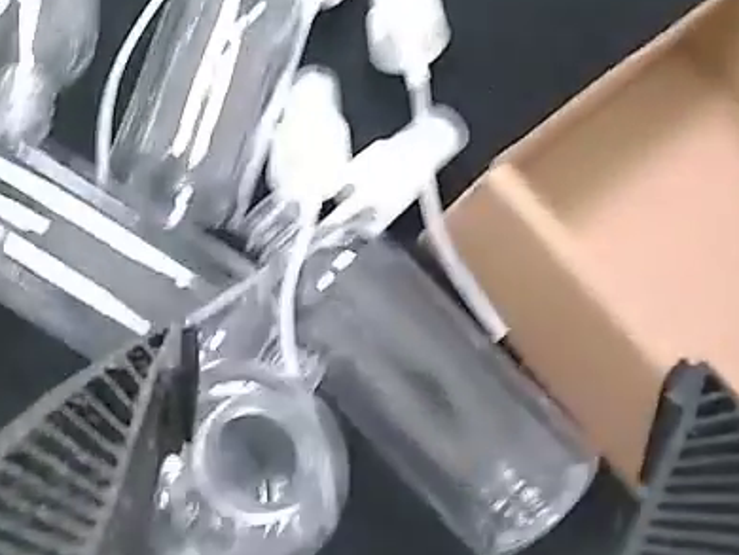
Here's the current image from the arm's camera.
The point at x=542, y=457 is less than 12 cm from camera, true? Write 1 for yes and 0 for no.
0

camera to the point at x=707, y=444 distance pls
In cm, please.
That's 10.7 cm.

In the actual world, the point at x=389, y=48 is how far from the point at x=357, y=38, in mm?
Close to 14 mm.

